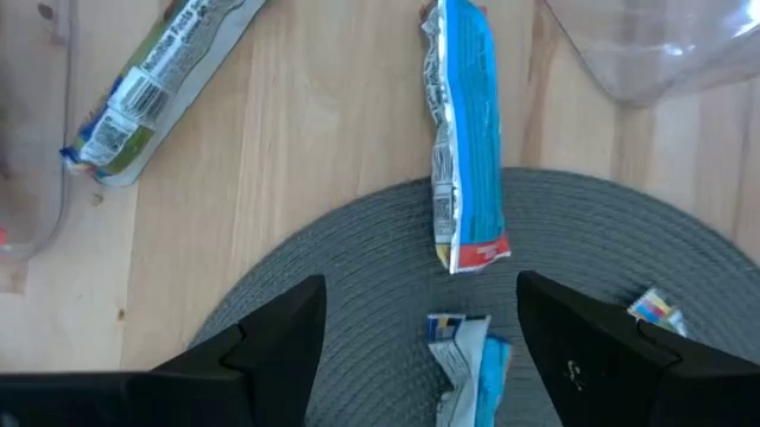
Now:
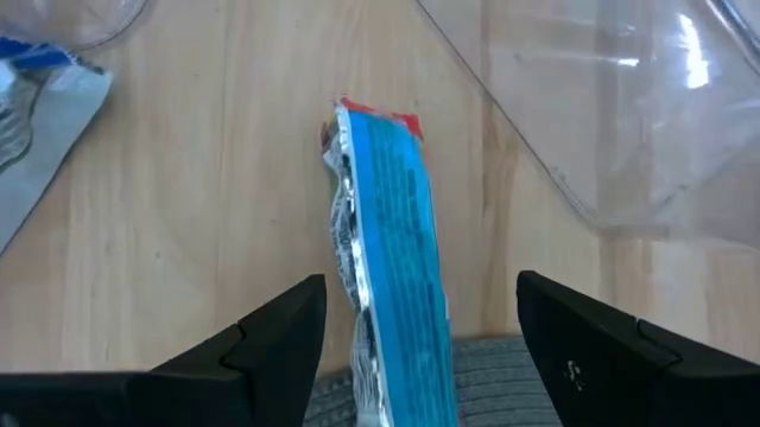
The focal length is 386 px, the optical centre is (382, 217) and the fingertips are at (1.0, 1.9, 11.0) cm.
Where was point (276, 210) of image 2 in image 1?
[384, 63]
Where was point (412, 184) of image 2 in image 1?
[482, 43]
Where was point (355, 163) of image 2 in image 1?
[446, 24]
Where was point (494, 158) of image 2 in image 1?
[540, 46]
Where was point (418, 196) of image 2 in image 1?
[486, 51]
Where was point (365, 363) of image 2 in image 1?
[444, 151]
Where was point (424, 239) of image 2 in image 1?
[488, 78]
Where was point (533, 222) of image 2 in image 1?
[565, 90]
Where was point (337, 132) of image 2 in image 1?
[435, 6]
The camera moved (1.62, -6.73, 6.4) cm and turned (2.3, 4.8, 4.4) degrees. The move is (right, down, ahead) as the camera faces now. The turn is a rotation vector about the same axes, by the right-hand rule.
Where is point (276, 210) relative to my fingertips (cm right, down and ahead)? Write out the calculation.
Match in image 1: (384, 63)
Lens distortion: small
Without the rotation = (384, 63) rotated by (-2.3, -4.8, -4.4) degrees = (341, 82)
Parallax in y = 82 − 210 = -128 px
Pixels from centre = 82 − 217 = -135 px
Depth = (focal length × move down − pixels from centre × move ahead) ÷ parallax = (386 × (-6.73) − (-135) × 6.4) ÷ (-128) = (-2597.78 − (-864)) ÷ (-128) = -1733.78 ÷ (-128) = 13.5 cm
Right of the camera = (x − centre x) × depth ÷ focal length = (276 − 382) × 13.5 ÷ 386 = -3.7 cm
Down from the camera = (y − centre y) × depth ÷ focal length = (210 − 217) × 13.5 ÷ 386 = -0.2 cm
From the fingertips = (right, down, depth) − fingertips = (-3.7, -0.2, 13.5) − (1.0, 1.9, 11.0) = (-4.7, -2.1, 2.5) cm
Would the fingertips close on that exact spot? no
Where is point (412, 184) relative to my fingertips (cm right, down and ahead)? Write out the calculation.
Match in image 1: (482, 43)
Lens distortion: small
Without the rotation = (482, 43) rotated by (-2.3, -4.8, -4.4) degrees = (434, 58)
Parallax in y = 58 − 184 = -126 px
Pixels from centre = 58 − 217 = -159 px
Depth = (focal length × move down − pixels from centre × move ahead) ÷ parallax = (386 × (-6.73) − (-159) × 6.4) ÷ (-126) = (-2597.78 − (-1017.6)) ÷ (-126) = -1580.18 ÷ (-126) = 12.5 cm
Right of the camera = (x − centre x) × depth ÷ focal length = (412 − 382) × 12.5 ÷ 386 = 1.0 cm
Down from the camera = (y − centre y) × depth ÷ focal length = (184 − 217) × 12.5 ÷ 386 = -1.1 cm
From the fingertips = (right, down, depth) − fingertips = (1.0, -1.1, 12.5) − (1.0, 1.9, 11.0) = (0.0, -3.0, 1.5) cm
Would the fingertips close on that exact spot? no
